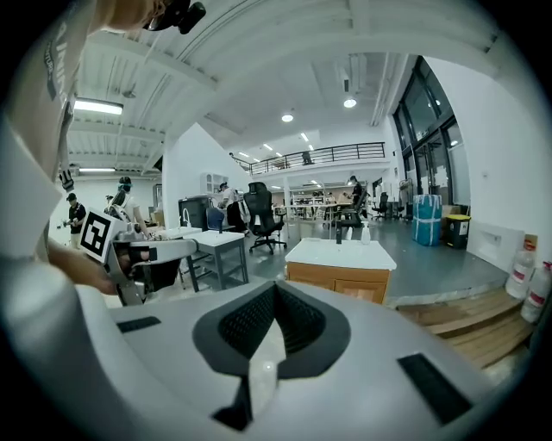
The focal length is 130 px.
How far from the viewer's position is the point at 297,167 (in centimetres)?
658.6

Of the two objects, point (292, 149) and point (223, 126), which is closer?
point (223, 126)

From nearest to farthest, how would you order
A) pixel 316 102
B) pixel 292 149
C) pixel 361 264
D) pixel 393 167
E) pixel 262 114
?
pixel 361 264
pixel 393 167
pixel 316 102
pixel 262 114
pixel 292 149

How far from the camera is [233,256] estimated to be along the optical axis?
79.10 inches

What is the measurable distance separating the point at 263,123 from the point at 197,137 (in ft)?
15.336

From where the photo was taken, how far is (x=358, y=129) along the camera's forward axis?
17.012ft

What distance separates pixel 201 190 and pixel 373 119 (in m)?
7.730

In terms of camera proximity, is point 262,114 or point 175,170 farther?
point 262,114

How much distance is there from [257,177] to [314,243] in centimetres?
745.5

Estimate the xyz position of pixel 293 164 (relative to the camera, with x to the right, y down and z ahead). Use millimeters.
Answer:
(998, -3160, 7286)

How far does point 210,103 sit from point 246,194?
4.968 feet

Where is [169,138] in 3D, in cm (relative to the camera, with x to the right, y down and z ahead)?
(-223.9, -166.1, 199.2)

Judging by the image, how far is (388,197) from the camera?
4.646m

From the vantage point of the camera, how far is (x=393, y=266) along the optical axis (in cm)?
49.6

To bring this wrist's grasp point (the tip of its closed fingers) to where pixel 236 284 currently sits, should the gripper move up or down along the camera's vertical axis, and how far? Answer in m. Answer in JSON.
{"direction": "down", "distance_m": 0.761}

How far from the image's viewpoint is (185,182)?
289.0cm

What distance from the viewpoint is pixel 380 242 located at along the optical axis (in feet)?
7.007

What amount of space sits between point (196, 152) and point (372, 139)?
7.509 meters

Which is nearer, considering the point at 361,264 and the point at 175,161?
the point at 361,264

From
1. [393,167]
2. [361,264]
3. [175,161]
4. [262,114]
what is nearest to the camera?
[361,264]

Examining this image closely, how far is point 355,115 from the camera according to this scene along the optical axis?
193.92 inches

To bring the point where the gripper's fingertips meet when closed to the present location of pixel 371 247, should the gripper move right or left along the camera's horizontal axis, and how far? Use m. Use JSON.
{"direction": "right", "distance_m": 0.652}

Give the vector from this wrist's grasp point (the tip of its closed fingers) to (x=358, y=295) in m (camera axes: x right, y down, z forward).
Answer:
(0.455, 0.378, 0.473)

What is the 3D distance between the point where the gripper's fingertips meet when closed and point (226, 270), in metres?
1.330

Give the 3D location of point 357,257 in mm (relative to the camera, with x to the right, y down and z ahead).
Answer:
(468, 230, 664)

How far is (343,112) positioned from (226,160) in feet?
20.033

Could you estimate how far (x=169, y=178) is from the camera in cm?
208.4
